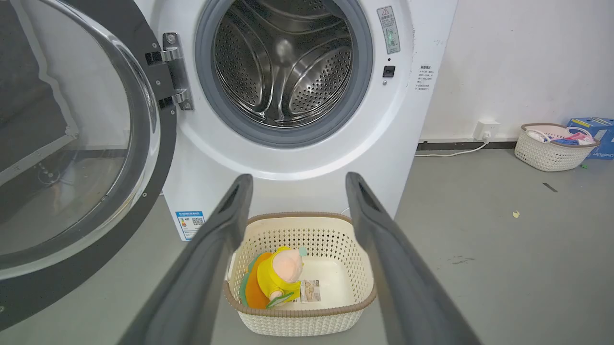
Find the depth of point column 212, row 98. [cm]
47.0
Find the depth of point column 151, row 216. [cm]
78.1
Find the depth of point column 229, row 332. [cm]
48.9
Find the depth of point column 159, row 51. [cm]
38.0
Find the depth of point column 134, row 215. [cm]
38.9
